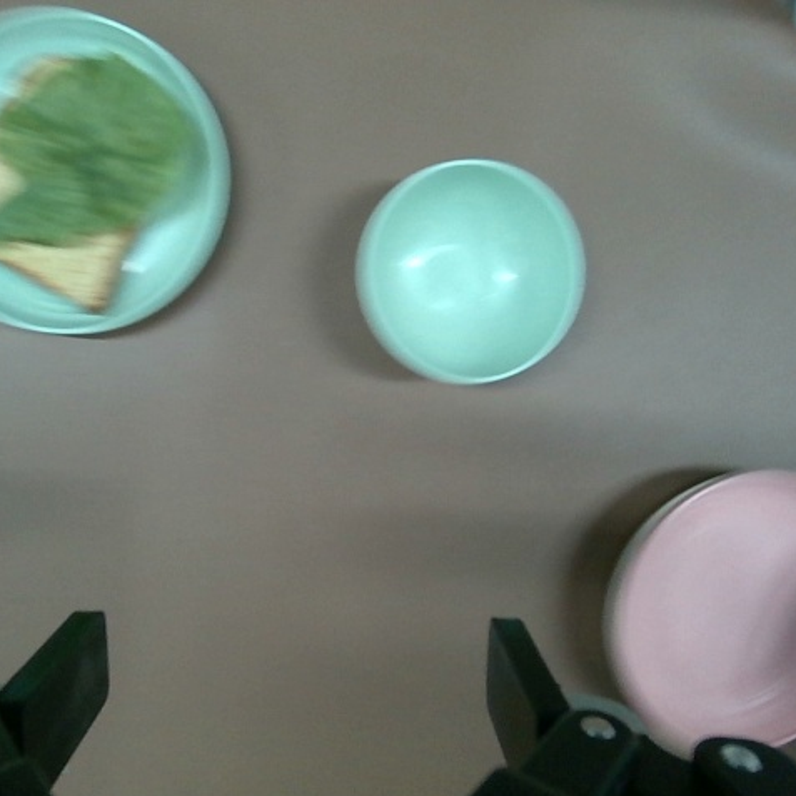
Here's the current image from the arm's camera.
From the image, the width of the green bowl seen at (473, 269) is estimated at 5.6 in.
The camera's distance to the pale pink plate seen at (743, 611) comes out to 17.5 in.
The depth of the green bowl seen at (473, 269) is 17.0 in.
